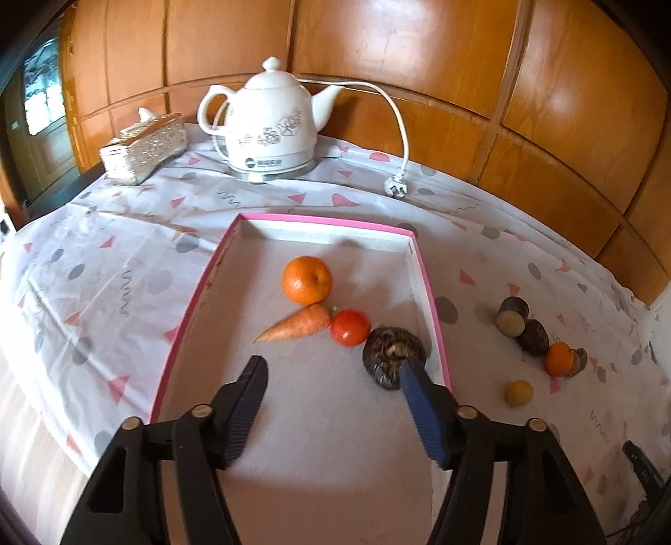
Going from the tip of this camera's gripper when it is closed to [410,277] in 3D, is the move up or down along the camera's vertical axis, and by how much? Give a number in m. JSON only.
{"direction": "up", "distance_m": 0.050}

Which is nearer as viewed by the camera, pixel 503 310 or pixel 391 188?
pixel 503 310

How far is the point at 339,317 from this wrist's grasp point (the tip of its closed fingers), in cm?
6.0

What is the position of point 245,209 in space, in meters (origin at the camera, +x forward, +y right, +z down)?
(0.298, -0.111, -0.104)

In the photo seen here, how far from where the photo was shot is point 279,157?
1.100 feet

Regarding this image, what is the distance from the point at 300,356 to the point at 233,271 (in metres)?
0.107

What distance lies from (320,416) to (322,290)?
94mm

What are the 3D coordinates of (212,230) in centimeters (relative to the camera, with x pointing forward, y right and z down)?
(27.2, -14.1, -7.2)

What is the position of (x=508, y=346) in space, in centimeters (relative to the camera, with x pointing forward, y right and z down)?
(21.9, 18.2, 5.6)

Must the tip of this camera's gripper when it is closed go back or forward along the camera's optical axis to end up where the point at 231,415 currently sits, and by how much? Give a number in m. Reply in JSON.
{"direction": "back", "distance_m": 0.060}

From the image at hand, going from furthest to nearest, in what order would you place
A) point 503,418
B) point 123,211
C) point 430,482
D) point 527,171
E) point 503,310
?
point 527,171, point 123,211, point 503,310, point 503,418, point 430,482

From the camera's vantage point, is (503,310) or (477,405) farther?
(503,310)

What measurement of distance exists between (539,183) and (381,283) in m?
0.406

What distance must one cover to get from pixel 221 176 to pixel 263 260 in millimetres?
224

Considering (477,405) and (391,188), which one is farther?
(391,188)

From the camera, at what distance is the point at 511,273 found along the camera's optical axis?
294 mm

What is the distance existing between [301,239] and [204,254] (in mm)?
106

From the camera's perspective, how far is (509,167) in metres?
0.348

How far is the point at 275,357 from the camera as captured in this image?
7.20 inches

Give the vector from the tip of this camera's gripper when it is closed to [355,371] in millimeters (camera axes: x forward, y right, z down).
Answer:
(53, 17, 24)

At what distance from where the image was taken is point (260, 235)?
0.263 metres

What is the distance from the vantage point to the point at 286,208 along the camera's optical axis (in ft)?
0.980

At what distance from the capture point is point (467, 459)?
0.171ft

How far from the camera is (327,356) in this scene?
0.189 meters

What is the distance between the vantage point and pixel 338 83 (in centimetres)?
34.6

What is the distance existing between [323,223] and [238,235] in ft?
0.295

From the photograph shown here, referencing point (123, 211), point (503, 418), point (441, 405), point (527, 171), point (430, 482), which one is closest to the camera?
point (441, 405)
